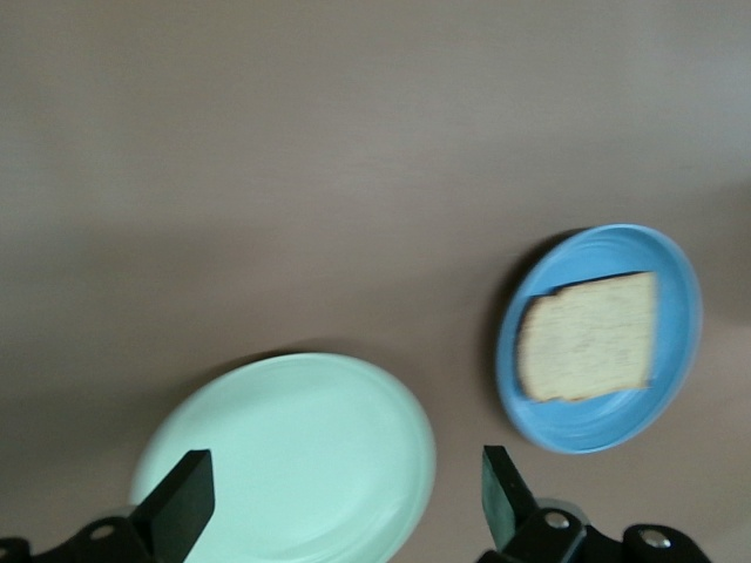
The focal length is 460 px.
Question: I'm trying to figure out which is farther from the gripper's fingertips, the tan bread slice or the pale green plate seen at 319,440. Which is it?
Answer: tan bread slice

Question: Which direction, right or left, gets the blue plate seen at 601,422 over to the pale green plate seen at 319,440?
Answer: left

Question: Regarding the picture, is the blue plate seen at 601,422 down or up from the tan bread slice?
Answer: down

